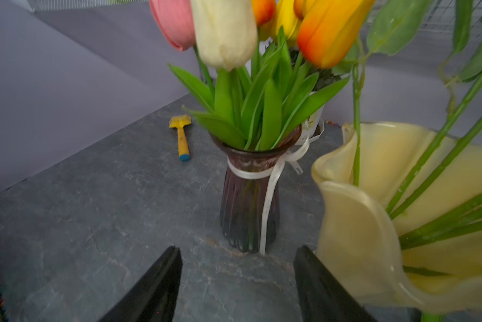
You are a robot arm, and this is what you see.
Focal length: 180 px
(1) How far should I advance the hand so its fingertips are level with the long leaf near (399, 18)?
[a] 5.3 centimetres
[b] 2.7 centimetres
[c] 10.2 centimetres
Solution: c
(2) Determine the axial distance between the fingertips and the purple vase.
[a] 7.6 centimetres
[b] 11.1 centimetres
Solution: b
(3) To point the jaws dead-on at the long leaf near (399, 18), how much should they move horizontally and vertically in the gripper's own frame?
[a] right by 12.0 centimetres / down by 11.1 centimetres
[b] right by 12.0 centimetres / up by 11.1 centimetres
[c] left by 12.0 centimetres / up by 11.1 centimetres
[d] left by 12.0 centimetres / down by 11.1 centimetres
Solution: b
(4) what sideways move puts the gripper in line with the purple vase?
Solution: right by 0.9 centimetres
